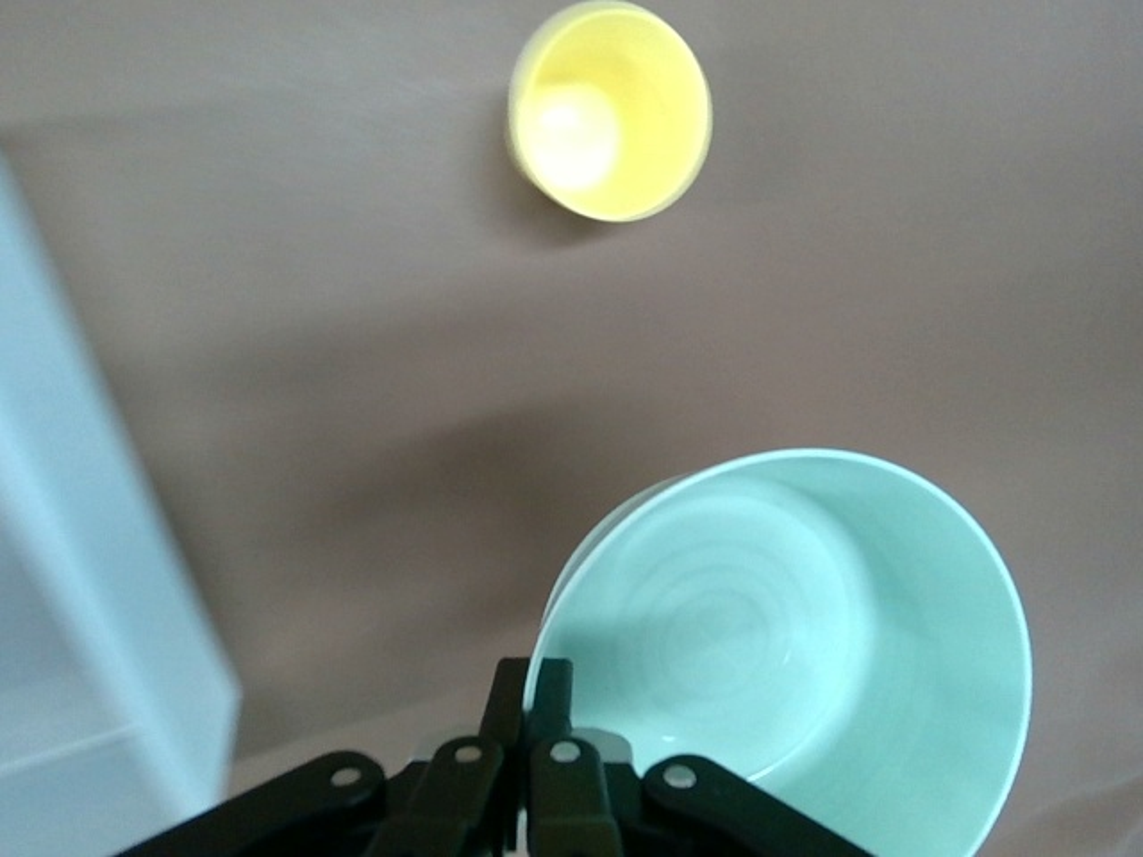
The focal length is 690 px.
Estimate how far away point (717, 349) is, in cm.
39.3
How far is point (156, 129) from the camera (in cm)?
29.7
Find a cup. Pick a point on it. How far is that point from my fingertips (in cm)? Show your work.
Where the fingertips would meet: pixel (533, 697), depth ≈ 16.4 cm
Cup: pixel (609, 97), depth ≈ 33.2 cm
Forward = object depth - fingertip depth = 33.2 - 16.4 = 16.8 cm
Right of the fingertips ≈ 2.6 cm
Down from the fingertips ≈ -22.6 cm
Total distance = √(forward² + right² + down²) = √(16.8² + 2.6² + (-22.6)²) = 28.3 cm
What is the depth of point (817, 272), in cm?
39.4
